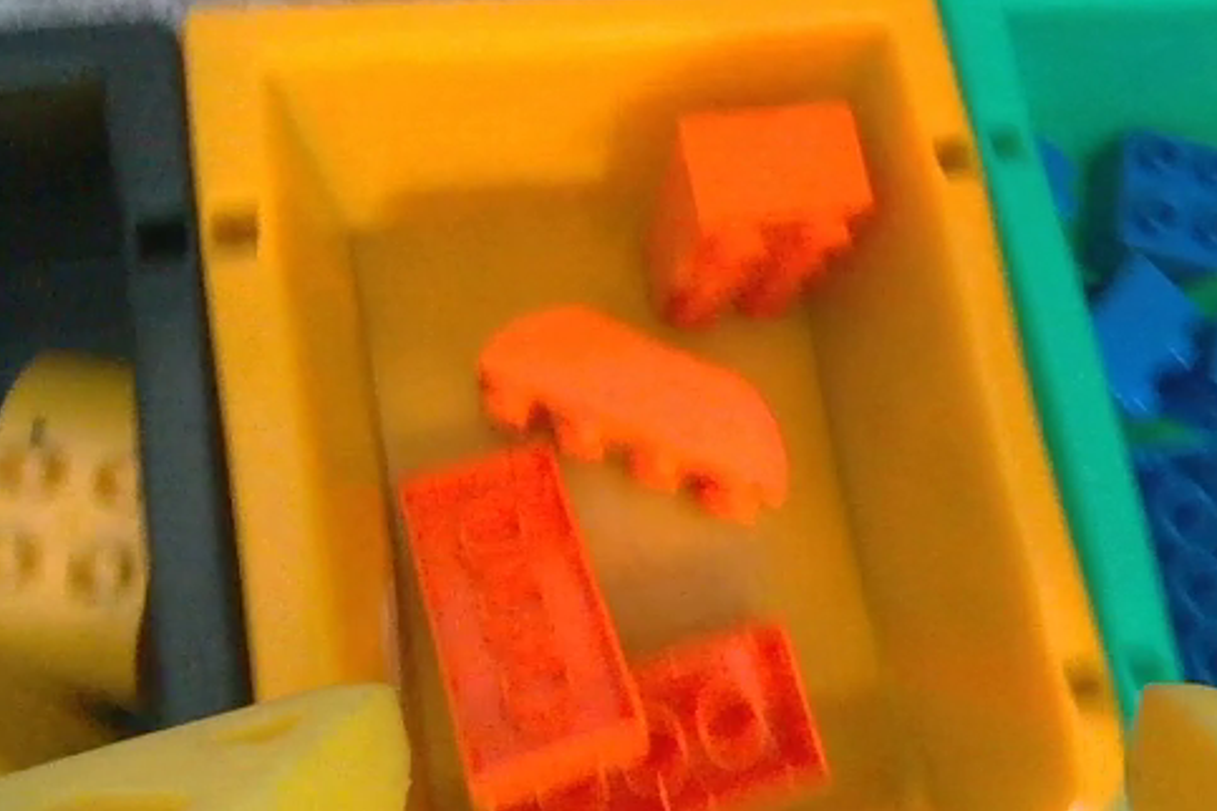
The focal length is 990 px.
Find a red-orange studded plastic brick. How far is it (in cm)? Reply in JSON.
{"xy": [530, 658], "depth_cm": 17.8}
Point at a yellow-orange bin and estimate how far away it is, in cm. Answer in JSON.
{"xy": [429, 167], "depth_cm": 18.3}
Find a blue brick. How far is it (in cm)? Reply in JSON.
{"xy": [1147, 323], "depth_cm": 21.9}
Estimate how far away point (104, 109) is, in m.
0.144
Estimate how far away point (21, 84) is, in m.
0.136
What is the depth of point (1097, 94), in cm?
21.7
